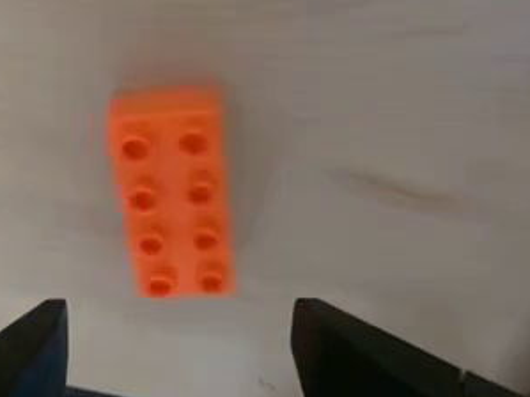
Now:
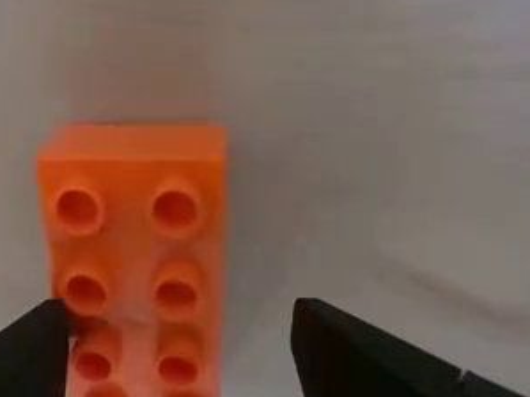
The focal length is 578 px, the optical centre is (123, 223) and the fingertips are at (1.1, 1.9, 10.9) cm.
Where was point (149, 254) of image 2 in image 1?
[181, 173]
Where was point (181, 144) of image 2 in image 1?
[188, 102]
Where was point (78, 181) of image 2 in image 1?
[134, 134]
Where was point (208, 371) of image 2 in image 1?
[225, 243]
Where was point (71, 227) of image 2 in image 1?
[132, 162]
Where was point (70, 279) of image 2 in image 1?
[133, 194]
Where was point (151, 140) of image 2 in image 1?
[170, 101]
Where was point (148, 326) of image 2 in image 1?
[184, 218]
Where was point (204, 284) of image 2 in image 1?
[217, 188]
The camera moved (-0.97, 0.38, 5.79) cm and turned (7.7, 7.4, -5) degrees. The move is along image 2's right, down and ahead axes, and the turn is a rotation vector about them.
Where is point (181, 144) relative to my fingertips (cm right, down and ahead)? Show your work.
In image 1: (188, 102)
Lens distortion: small
Corrected for the turn = (188, 102) rotated by (-7.7, -7.4, 5) degrees = (119, 185)
Disparity in x = 119 - 181 = -62 px
Pixels from centre = 119 - 123 = -4 px
Depth = (focal length * move right - pixels from centre * move ahead) / disparity = (578 * (-0.97) - (-4) * 5.79) / (-62) = (-560.66 - (-23.16)) / (-62) = -537.5 / (-62) = 8.7 cm
Right of the camera = (x - centre x) * depth / focal length = (181 - 123) * 8.7 / 578 = 0.9 cm
Down from the camera = (y - centre y) * depth / focal length = (144 - 223) * 8.7 / 578 = -1.2 cm
Offset = (right, down, depth) - fingertips = (0.9, -1.2, 8.7) - (1.1, 1.9, 10.9) = (-0.2, -3.1, -2.2) cm
Between the fingers? no
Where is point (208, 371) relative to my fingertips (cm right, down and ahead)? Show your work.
In image 1: (225, 243)
Lens distortion: small
Corrected for the turn = (225, 243) rotated by (-7.7, -7.4, 5) degrees = (145, 326)
Disparity in x = 145 - 208 = -63 px
Pixels from centre = 145 - 123 = 22 px
Depth = (focal length * move right - pixels from centre * move ahead) / disparity = (578 * (-0.97) - 22 * 5.79) / (-63) = (-560.66 - 127.38) / (-63) = -688.04 / (-63) = 10.9 cm
Right of the camera = (x - centre x) * depth / focal length = (208 - 123) * 10.9 / 578 = 1.6 cm
Down from the camera = (y - centre y) * depth / focal length = (371 - 223) * 10.9 / 578 = 2.8 cm
Offset = (right, down, depth) - fingertips = (1.6, 2.8, 10.9) - (1.1, 1.9, 10.9) = (0.5, 0.9, 0.0) cm
Between the fingers? yes
